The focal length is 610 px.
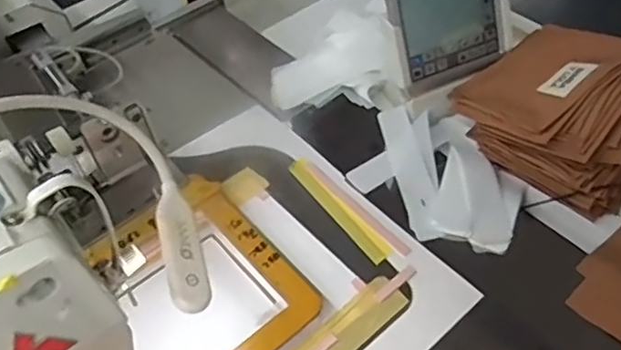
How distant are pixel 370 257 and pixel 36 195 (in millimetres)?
342

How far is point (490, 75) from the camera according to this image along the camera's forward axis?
2.396 feet

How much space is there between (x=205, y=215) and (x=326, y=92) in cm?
24.6

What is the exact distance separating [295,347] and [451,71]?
14.85 inches

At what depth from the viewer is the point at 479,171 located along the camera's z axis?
0.66 meters

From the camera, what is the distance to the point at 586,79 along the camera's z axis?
24.97 inches

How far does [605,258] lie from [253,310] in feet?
1.13

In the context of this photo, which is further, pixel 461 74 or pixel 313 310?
pixel 461 74

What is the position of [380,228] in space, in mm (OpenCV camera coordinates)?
(74, 55, 643)

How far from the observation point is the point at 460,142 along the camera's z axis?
70.7 cm

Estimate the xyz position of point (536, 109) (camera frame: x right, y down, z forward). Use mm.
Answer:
(247, -71, 647)

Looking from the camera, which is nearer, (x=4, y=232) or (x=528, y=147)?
(x=4, y=232)

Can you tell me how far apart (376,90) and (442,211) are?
0.23 m

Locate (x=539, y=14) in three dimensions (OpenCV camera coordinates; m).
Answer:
(1.044, -0.733, 2.675)

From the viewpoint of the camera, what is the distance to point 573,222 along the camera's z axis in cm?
64.8

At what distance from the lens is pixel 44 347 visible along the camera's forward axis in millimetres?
372

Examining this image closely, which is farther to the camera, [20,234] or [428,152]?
[428,152]

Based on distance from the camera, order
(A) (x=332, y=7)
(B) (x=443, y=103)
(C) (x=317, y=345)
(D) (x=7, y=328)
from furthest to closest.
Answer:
(A) (x=332, y=7), (B) (x=443, y=103), (C) (x=317, y=345), (D) (x=7, y=328)

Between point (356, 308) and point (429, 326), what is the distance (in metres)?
0.07

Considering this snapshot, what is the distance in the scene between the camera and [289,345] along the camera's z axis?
22.44 inches

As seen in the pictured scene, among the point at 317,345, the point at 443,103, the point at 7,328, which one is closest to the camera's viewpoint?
the point at 7,328

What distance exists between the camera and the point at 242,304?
61.1cm

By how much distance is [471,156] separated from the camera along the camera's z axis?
68.4cm
